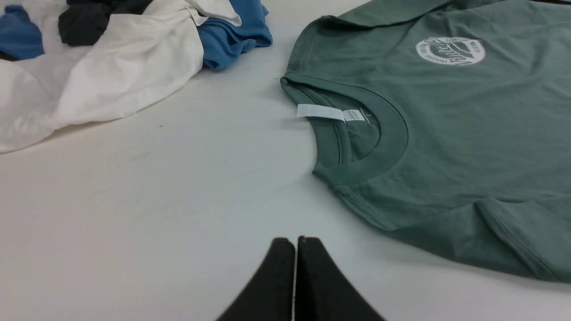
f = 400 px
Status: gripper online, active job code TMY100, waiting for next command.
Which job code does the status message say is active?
The active job code is TMY100.

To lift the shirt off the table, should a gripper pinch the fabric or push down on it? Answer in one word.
Pinch

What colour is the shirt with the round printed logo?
Dark green

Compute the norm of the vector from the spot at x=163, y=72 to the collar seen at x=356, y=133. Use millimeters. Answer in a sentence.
The direct distance between the spot at x=163, y=72 and the collar seen at x=356, y=133 works out to 231 mm.

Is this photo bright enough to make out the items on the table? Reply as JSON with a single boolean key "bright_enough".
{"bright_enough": true}

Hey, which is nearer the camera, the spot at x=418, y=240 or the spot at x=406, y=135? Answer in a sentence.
Comparing how far the spot at x=418, y=240 and the spot at x=406, y=135 are from the camera, the nearer is the spot at x=418, y=240.

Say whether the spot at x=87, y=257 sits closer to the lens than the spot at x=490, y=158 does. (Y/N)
Y

